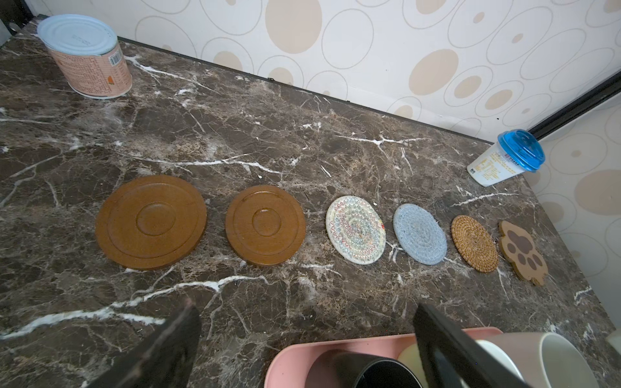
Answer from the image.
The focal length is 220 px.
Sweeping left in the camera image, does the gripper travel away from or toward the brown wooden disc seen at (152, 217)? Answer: Toward.
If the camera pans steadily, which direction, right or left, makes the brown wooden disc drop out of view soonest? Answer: Right.
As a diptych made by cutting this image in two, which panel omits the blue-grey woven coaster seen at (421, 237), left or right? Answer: Left.
